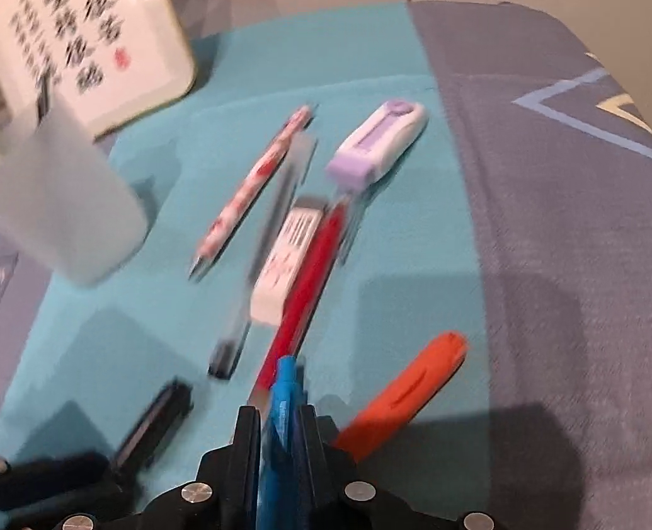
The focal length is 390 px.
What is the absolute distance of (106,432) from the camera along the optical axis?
0.143 metres

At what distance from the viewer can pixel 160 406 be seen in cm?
13.7

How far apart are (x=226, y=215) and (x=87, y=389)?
0.114 m

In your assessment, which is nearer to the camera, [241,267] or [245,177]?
[241,267]

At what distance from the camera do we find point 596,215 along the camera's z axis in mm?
159

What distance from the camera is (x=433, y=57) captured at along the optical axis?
0.259m

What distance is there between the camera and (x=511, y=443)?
0.114 m

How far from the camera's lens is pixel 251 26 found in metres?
0.372

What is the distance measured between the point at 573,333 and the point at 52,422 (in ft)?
0.807

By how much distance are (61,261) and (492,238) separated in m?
0.219

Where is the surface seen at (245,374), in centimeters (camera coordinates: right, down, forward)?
(-3.2, 4.4, 14.9)

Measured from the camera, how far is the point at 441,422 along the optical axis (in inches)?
4.90

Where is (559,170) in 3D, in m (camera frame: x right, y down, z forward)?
(0.126, -0.054, 0.178)

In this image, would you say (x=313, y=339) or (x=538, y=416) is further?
(x=313, y=339)

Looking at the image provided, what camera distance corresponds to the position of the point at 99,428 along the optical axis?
14.5 cm

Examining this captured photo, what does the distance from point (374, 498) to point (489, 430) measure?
0.067m

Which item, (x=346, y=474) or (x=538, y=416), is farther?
(x=538, y=416)

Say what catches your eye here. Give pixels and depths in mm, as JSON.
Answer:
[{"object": "orange highlighter", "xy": [403, 396], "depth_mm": 123}, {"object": "blue pen", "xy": [278, 490], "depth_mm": 101}]
